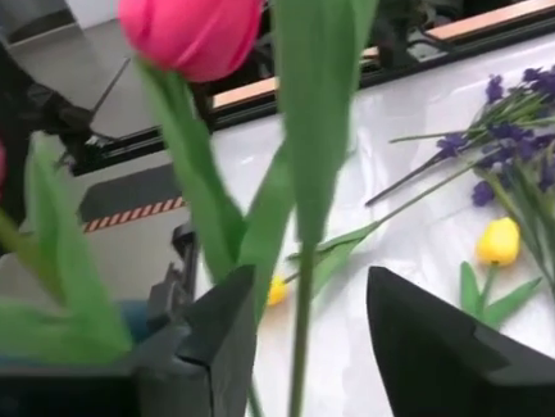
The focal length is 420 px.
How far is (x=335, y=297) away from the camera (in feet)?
1.34

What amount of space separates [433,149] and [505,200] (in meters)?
0.15

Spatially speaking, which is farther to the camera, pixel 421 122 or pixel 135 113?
pixel 135 113

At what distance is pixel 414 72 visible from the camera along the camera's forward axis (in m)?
0.73

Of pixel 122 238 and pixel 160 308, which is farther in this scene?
pixel 122 238

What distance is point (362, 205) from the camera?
1.631 ft

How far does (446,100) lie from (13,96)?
696 millimetres

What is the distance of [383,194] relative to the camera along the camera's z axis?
0.50m

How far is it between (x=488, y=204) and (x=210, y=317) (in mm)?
442

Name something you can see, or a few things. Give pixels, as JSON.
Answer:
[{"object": "long stem", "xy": [301, 284]}]

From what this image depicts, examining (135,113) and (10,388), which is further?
(135,113)

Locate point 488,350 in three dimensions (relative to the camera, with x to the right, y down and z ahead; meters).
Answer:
(0.032, 0.022, 0.063)

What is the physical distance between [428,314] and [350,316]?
322 mm

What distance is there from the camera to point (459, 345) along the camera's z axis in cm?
6.5

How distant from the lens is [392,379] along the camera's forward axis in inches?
3.42

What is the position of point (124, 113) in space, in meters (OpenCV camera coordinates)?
(-1.235, -0.767, 3.326)

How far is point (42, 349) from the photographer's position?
4.16 inches

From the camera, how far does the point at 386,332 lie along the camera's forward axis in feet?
0.29
